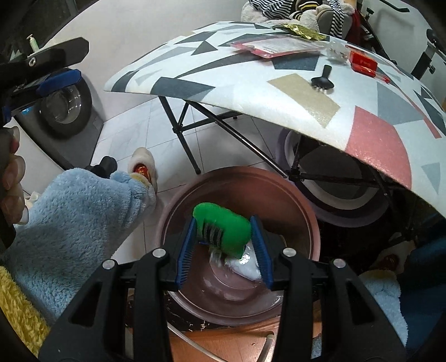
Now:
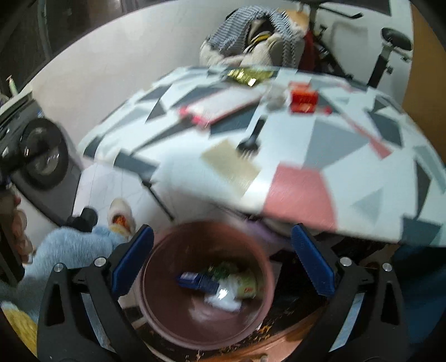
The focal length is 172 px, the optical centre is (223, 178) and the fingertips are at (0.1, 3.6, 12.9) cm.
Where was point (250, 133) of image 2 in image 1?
[318, 74]
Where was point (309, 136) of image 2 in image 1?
[376, 93]
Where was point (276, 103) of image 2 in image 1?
[339, 57]
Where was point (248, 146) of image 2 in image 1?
[323, 81]
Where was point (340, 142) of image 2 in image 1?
[402, 108]
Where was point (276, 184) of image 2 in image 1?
[357, 124]
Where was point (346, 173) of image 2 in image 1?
[412, 136]
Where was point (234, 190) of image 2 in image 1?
[316, 118]
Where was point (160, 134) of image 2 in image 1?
[213, 63]
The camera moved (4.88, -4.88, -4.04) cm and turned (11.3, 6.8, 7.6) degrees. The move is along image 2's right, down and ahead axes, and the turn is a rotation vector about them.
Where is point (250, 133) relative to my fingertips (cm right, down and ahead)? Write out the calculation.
In image 1: (318, 74)
Lens distortion: too large to triangulate
Depth ≈ 25.3 cm
Right of the camera ≈ 4.1 cm
Down from the camera ≈ -6.9 cm
Offset = (right, down, depth) − fingertips = (4.1, -6.9, 25.3) − (0.1, 3.6, 12.9) = (4.0, -10.5, 12.4) cm
Between the fingers? no
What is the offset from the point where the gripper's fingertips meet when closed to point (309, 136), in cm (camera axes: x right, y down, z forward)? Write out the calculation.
In image 1: (376, 93)
Lens distortion: too large to triangulate
Depth ≈ 23.2 cm
Right of the camera ≈ 13.2 cm
Down from the camera ≈ -6.5 cm
Offset = (right, down, depth) − fingertips = (13.2, -6.5, 23.2) − (0.1, 3.6, 12.9) = (13.1, -10.1, 10.3) cm
Between the fingers? no
